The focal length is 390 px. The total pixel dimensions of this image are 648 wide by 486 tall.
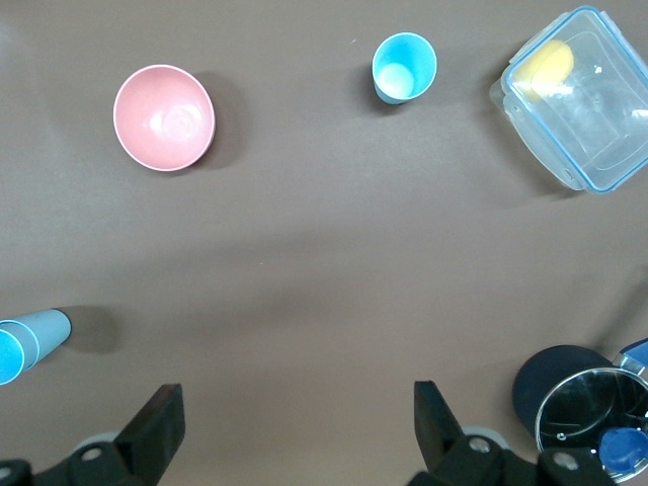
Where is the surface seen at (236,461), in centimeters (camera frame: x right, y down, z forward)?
(-15.0, 36.0, 64.7)

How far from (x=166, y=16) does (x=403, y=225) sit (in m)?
0.441

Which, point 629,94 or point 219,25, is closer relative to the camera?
point 629,94

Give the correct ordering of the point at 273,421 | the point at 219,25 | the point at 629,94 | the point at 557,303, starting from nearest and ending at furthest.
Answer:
the point at 629,94, the point at 219,25, the point at 557,303, the point at 273,421

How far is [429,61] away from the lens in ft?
1.550

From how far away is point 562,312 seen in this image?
1.916 ft

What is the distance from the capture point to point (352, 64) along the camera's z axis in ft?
1.764

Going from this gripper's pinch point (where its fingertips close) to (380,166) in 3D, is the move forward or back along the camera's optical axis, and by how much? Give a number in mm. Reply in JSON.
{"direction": "forward", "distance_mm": 395}

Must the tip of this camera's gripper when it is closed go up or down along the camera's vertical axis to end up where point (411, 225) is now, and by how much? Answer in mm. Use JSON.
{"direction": "up", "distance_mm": 88}

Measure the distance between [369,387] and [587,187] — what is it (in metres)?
0.415

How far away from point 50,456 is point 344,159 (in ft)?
2.287

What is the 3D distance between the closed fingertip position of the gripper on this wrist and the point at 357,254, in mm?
424

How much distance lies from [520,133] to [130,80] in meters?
0.520

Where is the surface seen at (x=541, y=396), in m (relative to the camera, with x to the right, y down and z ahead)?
(0.293, 0.208, 0.531)

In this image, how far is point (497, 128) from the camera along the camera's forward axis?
21.43 inches

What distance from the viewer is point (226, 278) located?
595 mm

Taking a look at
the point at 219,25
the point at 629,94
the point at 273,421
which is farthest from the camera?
the point at 273,421

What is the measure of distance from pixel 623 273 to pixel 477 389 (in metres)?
0.274

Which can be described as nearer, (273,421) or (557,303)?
(557,303)

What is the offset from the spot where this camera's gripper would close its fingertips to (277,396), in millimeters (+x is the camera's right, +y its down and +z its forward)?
(-67, 183, 460)

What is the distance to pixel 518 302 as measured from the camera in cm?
58.4

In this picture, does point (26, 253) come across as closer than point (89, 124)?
No

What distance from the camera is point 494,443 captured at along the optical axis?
0.103 m

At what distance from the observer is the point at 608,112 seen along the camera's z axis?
1.591ft

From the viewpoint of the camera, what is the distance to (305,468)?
0.644 meters

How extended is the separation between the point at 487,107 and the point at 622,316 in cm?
37.2

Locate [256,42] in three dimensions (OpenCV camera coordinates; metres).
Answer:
(-0.096, -0.280, 0.538)
